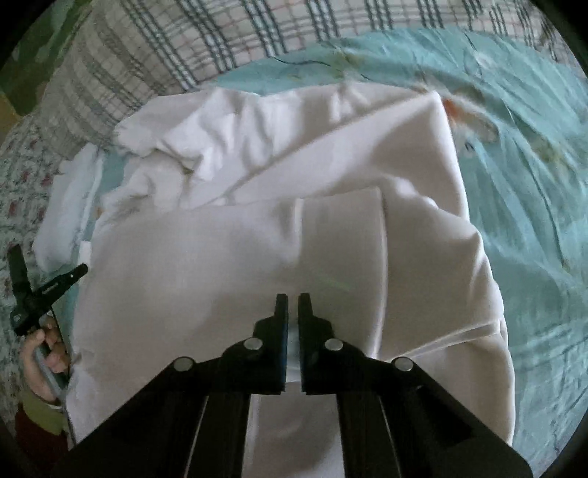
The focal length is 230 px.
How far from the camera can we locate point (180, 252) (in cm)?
20.0

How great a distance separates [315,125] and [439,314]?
17.2 cm

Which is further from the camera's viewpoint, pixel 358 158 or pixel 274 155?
pixel 274 155

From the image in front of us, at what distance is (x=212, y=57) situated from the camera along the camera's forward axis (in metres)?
0.246

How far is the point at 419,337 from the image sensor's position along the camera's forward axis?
8.3 cm

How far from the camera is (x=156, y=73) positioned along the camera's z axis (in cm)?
25.5

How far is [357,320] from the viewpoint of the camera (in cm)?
11.2

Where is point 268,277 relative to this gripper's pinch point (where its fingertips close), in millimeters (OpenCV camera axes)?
(-17, -11, 26)

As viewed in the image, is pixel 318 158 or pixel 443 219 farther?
pixel 318 158

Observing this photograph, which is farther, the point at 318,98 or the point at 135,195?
the point at 135,195

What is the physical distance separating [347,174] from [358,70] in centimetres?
14.8

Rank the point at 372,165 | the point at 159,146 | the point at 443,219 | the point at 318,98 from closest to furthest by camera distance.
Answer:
the point at 443,219
the point at 372,165
the point at 318,98
the point at 159,146

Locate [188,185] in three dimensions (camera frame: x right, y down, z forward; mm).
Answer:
(-120, -65, 238)

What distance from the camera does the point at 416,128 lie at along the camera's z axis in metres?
0.132

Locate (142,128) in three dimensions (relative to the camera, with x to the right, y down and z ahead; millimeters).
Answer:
(-266, -200, 299)

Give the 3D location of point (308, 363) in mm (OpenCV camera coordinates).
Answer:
(6, 45, 75)

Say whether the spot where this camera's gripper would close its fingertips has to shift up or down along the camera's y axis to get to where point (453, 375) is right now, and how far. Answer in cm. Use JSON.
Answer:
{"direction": "down", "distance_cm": 2.9}

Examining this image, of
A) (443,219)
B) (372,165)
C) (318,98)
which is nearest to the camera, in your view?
(443,219)

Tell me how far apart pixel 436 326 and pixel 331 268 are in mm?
71

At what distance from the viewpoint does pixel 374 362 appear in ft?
0.230

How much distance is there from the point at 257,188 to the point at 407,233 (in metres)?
0.124

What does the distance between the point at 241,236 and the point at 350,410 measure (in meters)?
0.150

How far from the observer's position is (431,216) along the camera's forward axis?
0.102 metres

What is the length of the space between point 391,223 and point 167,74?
40.9 cm

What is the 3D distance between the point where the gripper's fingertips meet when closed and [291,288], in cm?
1.5

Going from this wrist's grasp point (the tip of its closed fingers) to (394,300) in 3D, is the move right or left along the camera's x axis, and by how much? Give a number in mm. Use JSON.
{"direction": "right", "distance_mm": 53}

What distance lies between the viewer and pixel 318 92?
184 mm
